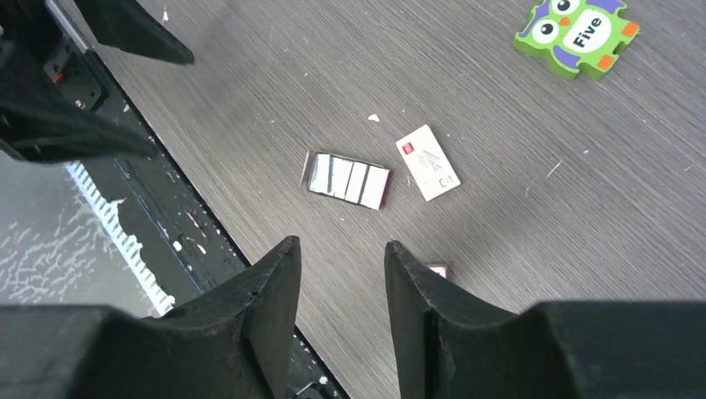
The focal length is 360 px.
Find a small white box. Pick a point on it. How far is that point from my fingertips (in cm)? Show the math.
Where the fingertips would meet: pixel (341, 247), depth ≈ 14.9 cm
Small white box: pixel (432, 172), depth ≈ 29.1 cm
Ahead = object depth − fingertip depth = 29.1 − 14.9 = 14.2 cm
Right of the fingertips ≈ 7.1 cm
Down from the fingertips ≈ -4.4 cm
Total distance = √(ahead² + right² + down²) = √(14.2² + 7.1² + (-4.4)²) = 16.5 cm
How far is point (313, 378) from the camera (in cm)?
34.7
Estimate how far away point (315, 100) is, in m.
0.344
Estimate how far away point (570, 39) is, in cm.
25.6
